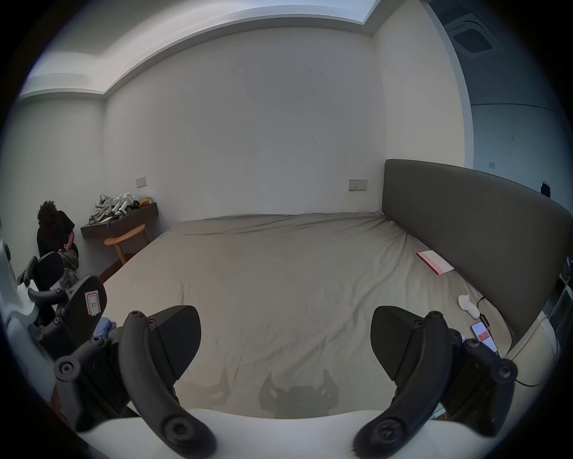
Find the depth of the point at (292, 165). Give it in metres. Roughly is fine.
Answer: 1.34 m
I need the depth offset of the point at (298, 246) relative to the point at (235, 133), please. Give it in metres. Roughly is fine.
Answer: -0.26 m
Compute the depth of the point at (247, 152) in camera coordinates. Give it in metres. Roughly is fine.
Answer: 1.29 m
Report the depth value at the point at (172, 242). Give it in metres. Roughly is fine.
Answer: 1.08 m
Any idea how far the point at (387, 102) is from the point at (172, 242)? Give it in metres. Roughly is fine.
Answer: 2.13 m
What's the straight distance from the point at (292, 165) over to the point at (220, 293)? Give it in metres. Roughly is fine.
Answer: 1.11 m
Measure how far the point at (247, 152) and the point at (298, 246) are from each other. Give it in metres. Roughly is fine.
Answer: 0.90 m
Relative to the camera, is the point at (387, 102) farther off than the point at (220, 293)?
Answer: Yes
